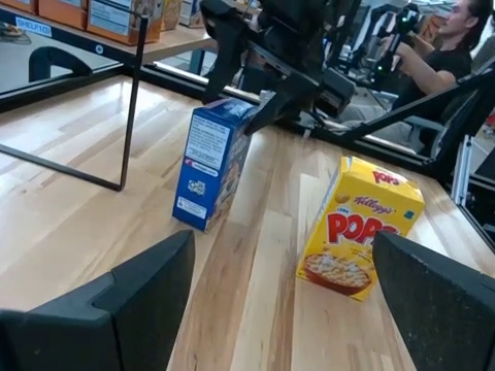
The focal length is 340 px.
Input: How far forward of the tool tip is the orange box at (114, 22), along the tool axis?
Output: 9.3 in
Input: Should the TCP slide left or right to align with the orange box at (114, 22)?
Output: left
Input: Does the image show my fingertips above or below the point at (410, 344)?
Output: above
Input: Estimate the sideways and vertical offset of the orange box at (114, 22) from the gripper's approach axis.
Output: left by 5.5 in, then up by 3.7 in
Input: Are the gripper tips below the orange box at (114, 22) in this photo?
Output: yes
